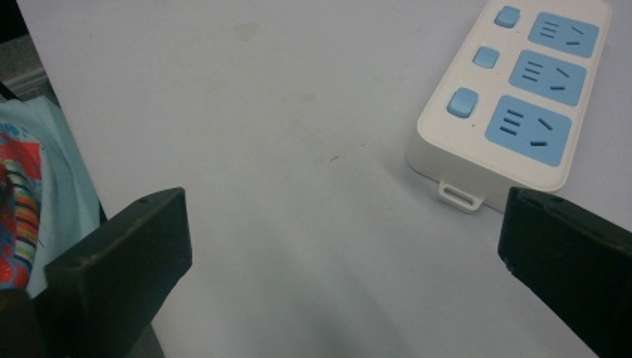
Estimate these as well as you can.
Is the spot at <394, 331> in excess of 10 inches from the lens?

no

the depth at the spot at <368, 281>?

5.9 inches

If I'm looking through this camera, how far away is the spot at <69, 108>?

8.3 inches

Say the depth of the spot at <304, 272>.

6.0 inches

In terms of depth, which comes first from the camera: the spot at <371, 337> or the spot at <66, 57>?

the spot at <371, 337>

